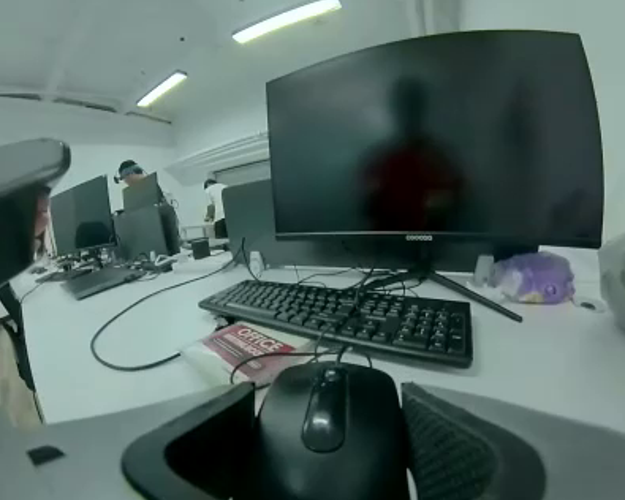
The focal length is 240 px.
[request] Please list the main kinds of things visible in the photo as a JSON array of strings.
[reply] ["monitor", "keyboard", "mouse", "red and white packet", "purple plush-looking object", "cable", "desk", "ceiling light", "person"]
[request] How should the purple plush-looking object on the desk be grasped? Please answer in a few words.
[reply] Gently, with a light squeeze.
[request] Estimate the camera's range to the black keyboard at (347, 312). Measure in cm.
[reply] Approx. 31.4 centimetres
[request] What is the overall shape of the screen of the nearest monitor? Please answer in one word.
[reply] Rectangular
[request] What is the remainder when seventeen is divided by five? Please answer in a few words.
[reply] The remainder is two.
